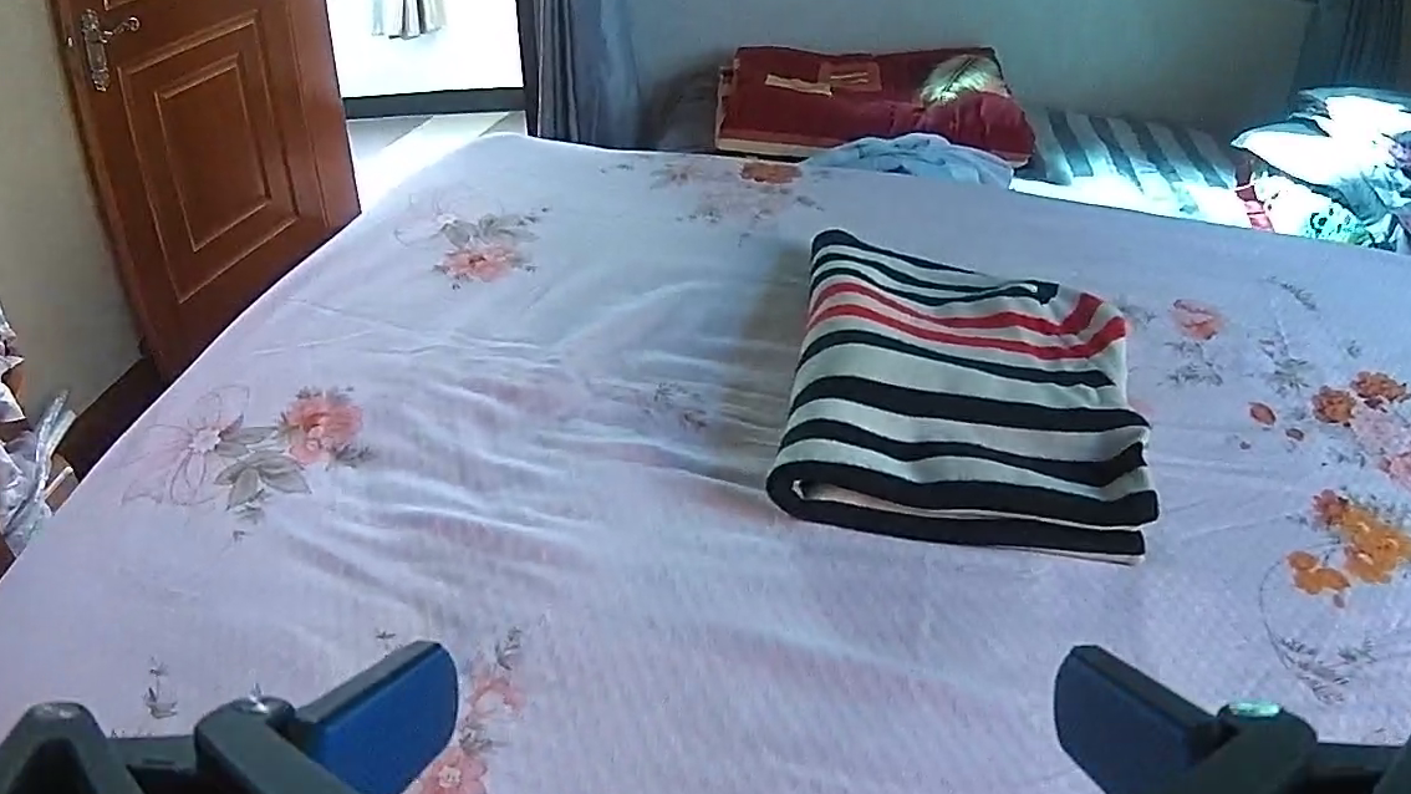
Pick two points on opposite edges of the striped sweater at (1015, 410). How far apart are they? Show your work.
Real size ~ 21.3 cm
Edges: (797, 370), (1143, 435)
Size in pixels = sqrt((1143 - 797)**2 + (435 - 370)**2) = 352 px
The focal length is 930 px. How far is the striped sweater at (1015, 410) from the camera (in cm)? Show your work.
Distance from the camera = focal length * real size / size in pixels = 930 * 21.3 / 352 = 56.3 cm
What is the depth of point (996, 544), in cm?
50.9
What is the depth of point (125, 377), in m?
2.041
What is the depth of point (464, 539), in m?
0.505
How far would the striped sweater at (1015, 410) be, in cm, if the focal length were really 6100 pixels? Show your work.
Distance from the camera = focal length * real size / size in pixels = 6100 * 21.3 / 352 = 369.1 cm
